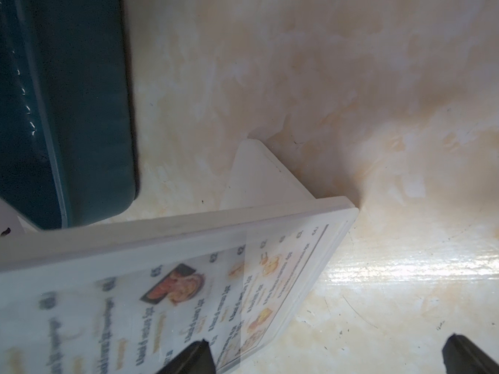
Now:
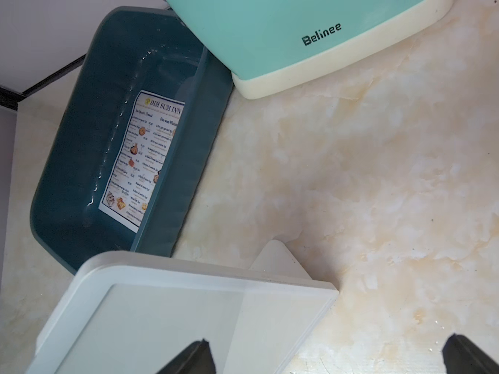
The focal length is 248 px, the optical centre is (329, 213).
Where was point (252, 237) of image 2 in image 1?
[219, 141]
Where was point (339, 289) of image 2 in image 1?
[359, 205]
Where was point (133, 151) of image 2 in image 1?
hidden
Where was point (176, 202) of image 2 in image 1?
[97, 105]
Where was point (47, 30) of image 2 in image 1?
out of view
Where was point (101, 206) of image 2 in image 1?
hidden
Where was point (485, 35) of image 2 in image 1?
out of view
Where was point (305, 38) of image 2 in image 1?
out of view
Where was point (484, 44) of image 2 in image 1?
out of view
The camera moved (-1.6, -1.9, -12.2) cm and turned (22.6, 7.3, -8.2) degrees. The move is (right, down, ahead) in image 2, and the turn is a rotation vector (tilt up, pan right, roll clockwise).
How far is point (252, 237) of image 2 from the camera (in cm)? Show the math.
In image 1: (219, 141)
Lens distortion: small, but non-square pixels can throw off triangulation
Depth by eye ~ 33.6 cm
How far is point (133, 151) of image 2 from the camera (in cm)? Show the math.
In image 1: hidden, so can't triangulate
Depth by eye ~ 42.6 cm
